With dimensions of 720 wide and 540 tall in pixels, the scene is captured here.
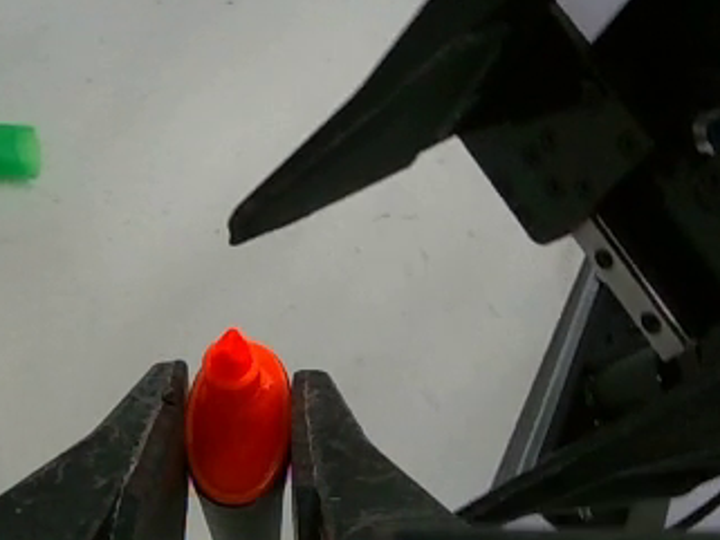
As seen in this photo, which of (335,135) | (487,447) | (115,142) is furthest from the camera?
(487,447)

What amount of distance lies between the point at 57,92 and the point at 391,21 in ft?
0.934

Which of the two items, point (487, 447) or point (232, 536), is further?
point (487, 447)

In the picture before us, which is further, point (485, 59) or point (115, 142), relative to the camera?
point (115, 142)

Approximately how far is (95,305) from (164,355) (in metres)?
0.040

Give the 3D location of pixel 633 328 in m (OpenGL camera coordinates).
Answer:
(0.189, -0.041, -0.631)

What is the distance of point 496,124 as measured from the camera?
0.239 m

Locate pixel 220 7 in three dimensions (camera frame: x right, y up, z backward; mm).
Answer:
(-85, 160, -535)

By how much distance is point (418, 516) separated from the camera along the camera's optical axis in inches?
3.35

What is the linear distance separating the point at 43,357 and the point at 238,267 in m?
0.121

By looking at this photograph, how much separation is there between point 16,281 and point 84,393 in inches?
2.30

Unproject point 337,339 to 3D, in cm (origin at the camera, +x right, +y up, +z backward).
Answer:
(-1.3, -3.8, -48.1)

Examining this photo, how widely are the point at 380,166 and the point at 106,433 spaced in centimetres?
13.5

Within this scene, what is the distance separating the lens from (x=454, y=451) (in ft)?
1.639

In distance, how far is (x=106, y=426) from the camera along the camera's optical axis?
0.109 m

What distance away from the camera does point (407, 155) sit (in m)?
0.235

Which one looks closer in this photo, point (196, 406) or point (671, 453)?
point (196, 406)

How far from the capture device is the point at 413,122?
0.219 m

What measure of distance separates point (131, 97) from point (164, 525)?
41.2cm

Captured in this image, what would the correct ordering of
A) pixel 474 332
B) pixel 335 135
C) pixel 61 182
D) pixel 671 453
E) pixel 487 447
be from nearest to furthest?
pixel 671 453 < pixel 335 135 < pixel 61 182 < pixel 487 447 < pixel 474 332

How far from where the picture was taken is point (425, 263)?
55.1 cm

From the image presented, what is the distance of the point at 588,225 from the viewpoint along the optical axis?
233 mm

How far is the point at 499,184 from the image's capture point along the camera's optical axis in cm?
24.7
